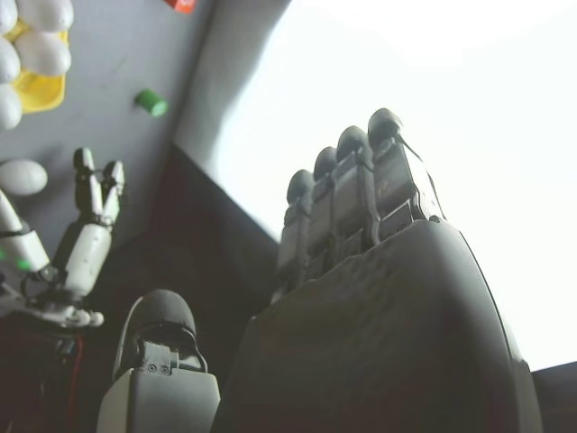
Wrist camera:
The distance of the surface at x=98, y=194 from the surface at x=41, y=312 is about 15 cm.
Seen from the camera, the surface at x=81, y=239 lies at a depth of 37 cm.
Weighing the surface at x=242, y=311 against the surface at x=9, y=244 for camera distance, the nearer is the surface at x=9, y=244.
